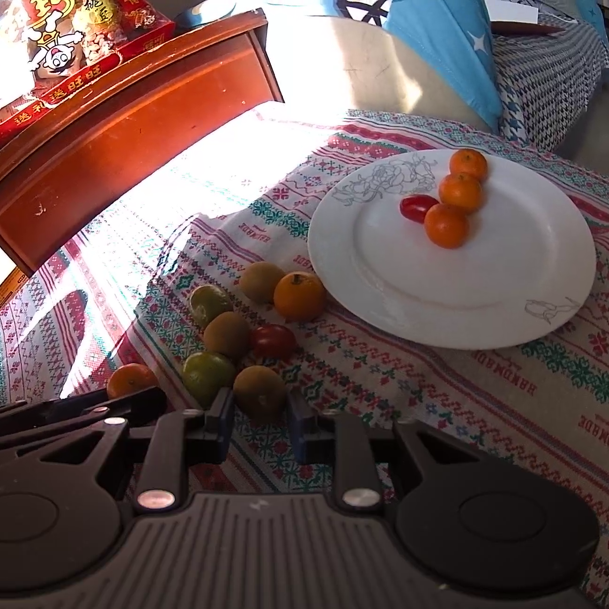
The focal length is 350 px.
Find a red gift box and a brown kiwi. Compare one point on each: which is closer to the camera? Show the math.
Red gift box: at (43, 66), depth ~ 37.4 cm
Brown kiwi: at (261, 391), depth ~ 13.9 cm
Comparison: 13.9 < 37.4
Closer to the camera: brown kiwi
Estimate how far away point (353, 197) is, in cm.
25.0
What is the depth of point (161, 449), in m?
0.075
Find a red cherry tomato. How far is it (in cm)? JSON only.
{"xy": [418, 207], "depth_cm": 20.8}
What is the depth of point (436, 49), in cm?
22.8
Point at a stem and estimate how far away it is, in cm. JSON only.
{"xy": [296, 278], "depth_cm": 19.6}
